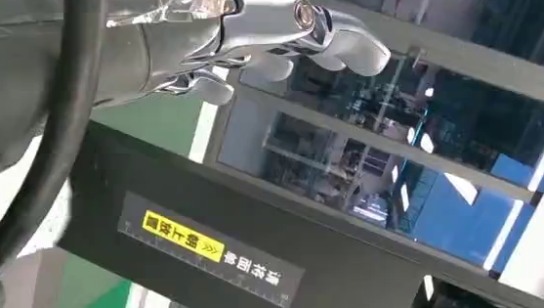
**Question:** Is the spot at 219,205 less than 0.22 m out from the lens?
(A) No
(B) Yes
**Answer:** A

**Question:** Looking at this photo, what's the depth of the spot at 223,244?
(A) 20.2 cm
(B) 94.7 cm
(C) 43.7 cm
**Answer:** C

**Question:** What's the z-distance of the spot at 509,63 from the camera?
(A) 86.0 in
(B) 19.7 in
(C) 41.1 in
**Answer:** A

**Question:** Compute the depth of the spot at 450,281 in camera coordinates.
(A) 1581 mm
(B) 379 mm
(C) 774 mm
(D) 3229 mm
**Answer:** B

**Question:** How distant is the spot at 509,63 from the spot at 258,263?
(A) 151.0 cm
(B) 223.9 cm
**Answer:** B

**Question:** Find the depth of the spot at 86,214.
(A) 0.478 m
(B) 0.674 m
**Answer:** A

